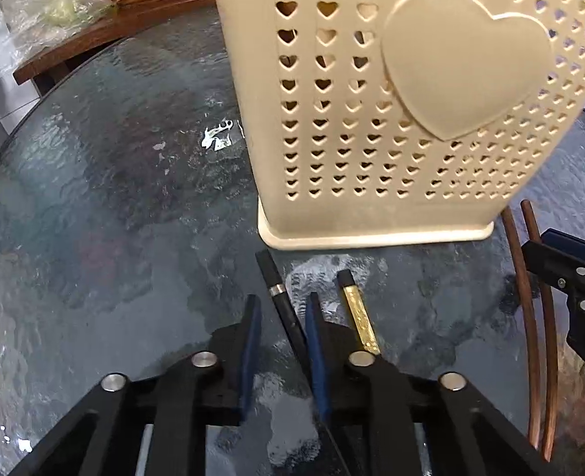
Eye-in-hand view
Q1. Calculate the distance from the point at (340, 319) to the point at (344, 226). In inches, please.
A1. ~1.6 inches

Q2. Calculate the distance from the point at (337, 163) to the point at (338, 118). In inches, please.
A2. ~0.9 inches

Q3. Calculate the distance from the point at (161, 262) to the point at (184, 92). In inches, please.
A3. ~6.4 inches

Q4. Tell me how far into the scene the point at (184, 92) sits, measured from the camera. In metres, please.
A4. ~0.227 metres

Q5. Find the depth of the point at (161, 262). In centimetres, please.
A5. ~14.5 centimetres

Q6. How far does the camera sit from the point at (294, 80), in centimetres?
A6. ~7.0 centimetres

